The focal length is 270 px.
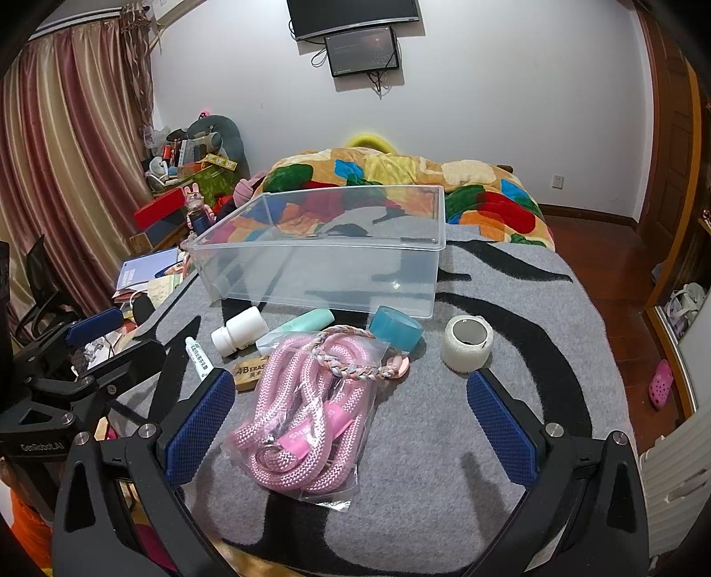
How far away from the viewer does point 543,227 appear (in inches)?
20.55

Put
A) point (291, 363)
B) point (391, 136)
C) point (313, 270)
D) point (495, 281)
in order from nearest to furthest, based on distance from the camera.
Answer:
point (291, 363) → point (313, 270) → point (495, 281) → point (391, 136)

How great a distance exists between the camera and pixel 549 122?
111.3cm

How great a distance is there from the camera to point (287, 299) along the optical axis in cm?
27.0

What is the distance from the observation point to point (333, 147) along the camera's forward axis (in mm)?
1612

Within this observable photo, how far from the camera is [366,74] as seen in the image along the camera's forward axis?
123.7cm

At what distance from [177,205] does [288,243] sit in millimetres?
1232

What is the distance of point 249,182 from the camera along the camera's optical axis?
40.40 inches

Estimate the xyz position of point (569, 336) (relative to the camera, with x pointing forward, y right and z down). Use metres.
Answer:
(0.178, 0.191, 0.036)

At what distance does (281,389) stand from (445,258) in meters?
0.230

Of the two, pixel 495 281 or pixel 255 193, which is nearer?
pixel 495 281

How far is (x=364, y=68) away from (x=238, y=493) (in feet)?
5.733

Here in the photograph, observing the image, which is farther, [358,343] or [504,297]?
[504,297]

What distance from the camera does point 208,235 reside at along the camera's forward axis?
0.926 ft

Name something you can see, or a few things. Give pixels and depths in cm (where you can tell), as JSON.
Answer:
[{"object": "blanket", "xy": [437, 451], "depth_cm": 13.9}, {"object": "bagged rope", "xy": [307, 418]}, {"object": "eraser", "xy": [251, 369], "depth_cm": 20.1}, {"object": "bin", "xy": [320, 262], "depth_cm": 22.6}]

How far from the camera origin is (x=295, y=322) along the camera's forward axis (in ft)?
0.765

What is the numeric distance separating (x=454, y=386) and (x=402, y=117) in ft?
5.543

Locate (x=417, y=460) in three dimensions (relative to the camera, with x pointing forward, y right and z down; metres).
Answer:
(0.137, 0.040, 0.098)
